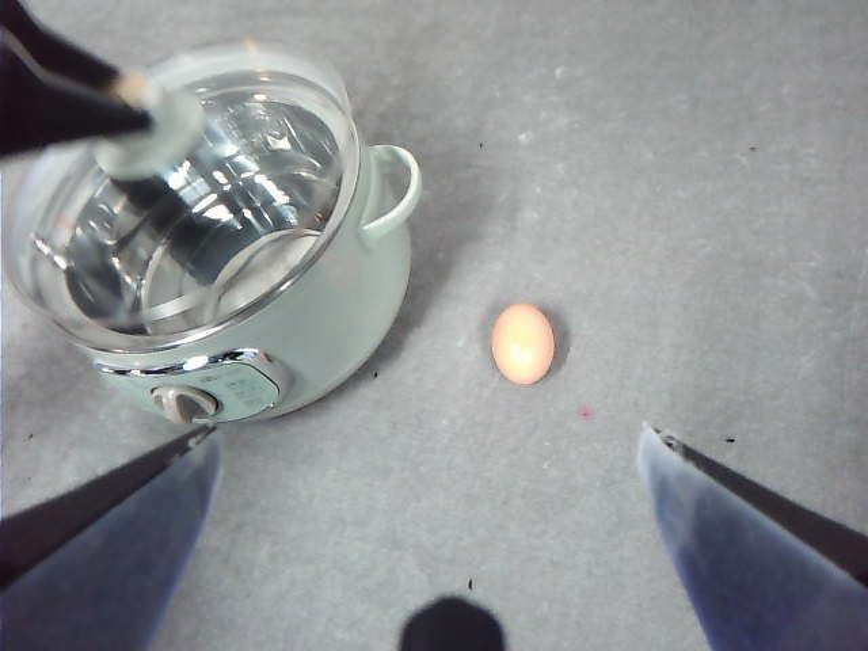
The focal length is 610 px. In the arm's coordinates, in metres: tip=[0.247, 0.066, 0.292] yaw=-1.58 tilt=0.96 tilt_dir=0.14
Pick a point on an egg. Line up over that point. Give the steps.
Egg: pixel (522, 338)
Where the gripper would land: (536, 620)
Gap right in the image ≈ 0.006 m, after correcting for the viewing angle (in raw pixels, the point is left of the landing spot)
Gap up in the image ≈ 0.164 m
Image right, in the arm's axes = (cos(yaw), sin(yaw)) = (cos(-1.58), sin(-1.58)) = (-0.009, -1.000)
Image up, in the arm's axes = (-sin(yaw), cos(yaw)) = (1.000, -0.009)
Move = gap right × image right + gap up × image up = 0.006 × (-0.009, -1.000) + 0.164 × (1.000, -0.009) = (0.164, -0.007) m
Target = tip + move = (0.247, 0.066) + (0.164, -0.007) = (0.411, 0.059) m
Distance to move = √(0.164² + (-0.007)²) = 0.164 m
Lined up before the move (within 0.02 m)? 0.164 ≥ 0.02, so no
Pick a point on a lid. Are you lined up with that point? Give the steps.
Lid: pixel (140, 257)
Where the gripper would land: (536, 620)
Gap right in the image ≈ -0.268 m
Gap up in the image ≈ 0.239 m
Image right, in the arm's axes = (cos(yaw), sin(yaw)) = (cos(-1.58), sin(-1.58)) = (-0.009, -1.000)
Image up, in the arm's axes = (-sin(yaw), cos(yaw)) = (1.000, -0.009)
Move = gap right × image right + gap up × image up = -0.268 × (-0.009, -1.000) + 0.239 × (1.000, -0.009) = (0.241, 0.266) m
Target = tip + move = (0.247, 0.066) + (0.241, 0.266) = (0.488, 0.332) m
Distance to move = √(0.241² + 0.266²) = 0.359 m
Lined up (within 0.02 m)? 0.359 ≥ 0.02, so no
